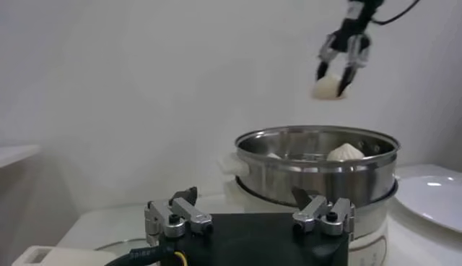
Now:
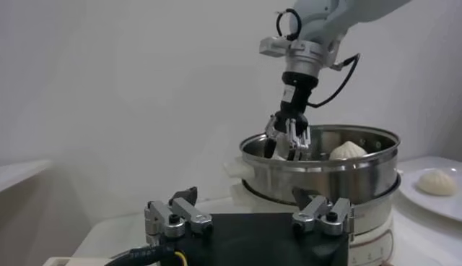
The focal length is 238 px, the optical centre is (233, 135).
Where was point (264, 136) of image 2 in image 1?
[261, 133]
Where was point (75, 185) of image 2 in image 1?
[64, 173]
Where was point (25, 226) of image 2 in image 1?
[10, 212]
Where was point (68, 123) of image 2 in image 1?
[60, 109]
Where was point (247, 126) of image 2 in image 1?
[245, 123]
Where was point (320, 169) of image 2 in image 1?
[316, 169]
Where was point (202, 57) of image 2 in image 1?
[202, 49]
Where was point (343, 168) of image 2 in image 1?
[340, 169]
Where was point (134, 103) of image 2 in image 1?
[130, 92]
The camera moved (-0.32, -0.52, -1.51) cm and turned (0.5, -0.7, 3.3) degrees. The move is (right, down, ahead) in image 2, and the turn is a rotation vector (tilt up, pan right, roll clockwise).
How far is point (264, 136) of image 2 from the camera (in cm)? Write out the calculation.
Match in image 1: (261, 133)
Lens distortion: small
With the camera's turn undone = (261, 133) rotated by (-0.5, 0.7, -3.3) degrees = (264, 133)
Parallax in y = 133 − 136 = -3 px, too small to triangulate
Depth ≈ 56.8 cm
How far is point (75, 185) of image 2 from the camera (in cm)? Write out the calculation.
Match in image 1: (64, 173)
Lens distortion: small
With the camera's turn undone = (64, 173) rotated by (-0.5, 0.7, -3.3) degrees = (71, 184)
Parallax in x = 71 − 75 = -4 px, too small to triangulate
Depth ≈ 67.6 cm
